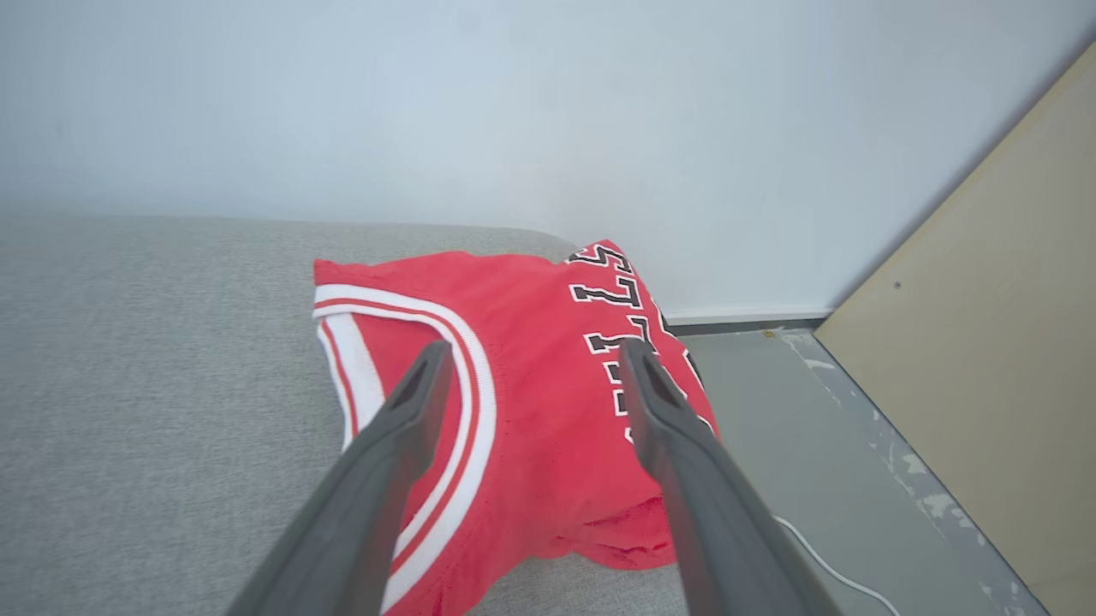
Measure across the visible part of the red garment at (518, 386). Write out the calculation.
True size ≈ 16.2 cm
Endpoints: (489, 256), (557, 556)
Size in the image = sqrt((557 - 489)^2 + (556 - 256)^2) = 308 px
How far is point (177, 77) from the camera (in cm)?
34.3
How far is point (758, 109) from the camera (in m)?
0.522
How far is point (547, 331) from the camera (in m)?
0.216
